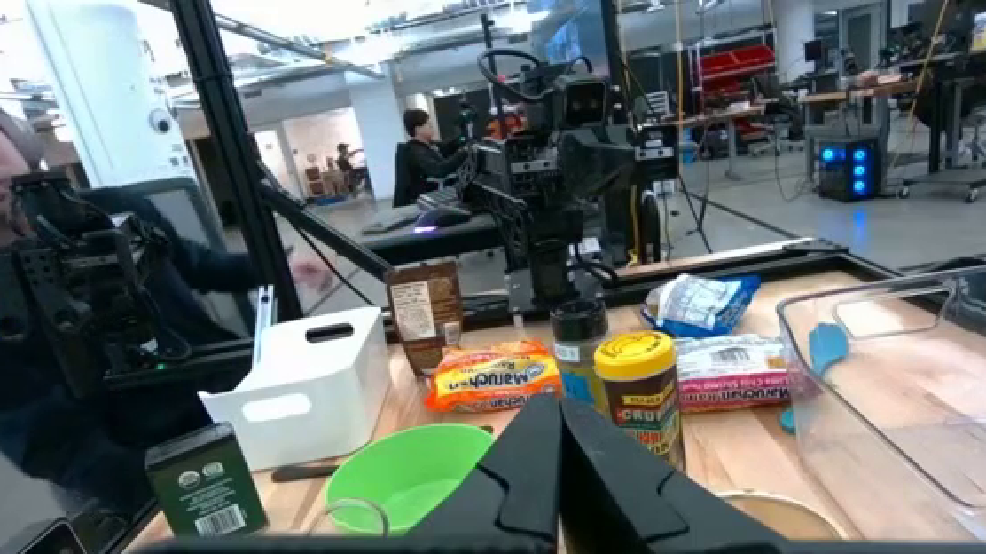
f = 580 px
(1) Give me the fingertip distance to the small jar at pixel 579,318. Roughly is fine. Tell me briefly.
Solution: Estimated at 33 cm.
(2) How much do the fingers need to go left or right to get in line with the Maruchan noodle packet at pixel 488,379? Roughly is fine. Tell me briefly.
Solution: Probably 3 cm to the left.
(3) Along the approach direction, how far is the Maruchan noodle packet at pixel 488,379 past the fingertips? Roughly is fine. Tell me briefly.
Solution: 40 cm from the fingertips.
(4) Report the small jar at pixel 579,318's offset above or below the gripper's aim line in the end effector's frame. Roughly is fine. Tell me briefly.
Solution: It's 10 cm down.
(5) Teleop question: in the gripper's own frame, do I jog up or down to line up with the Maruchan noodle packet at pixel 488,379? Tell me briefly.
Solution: It's down in the gripper's frame.
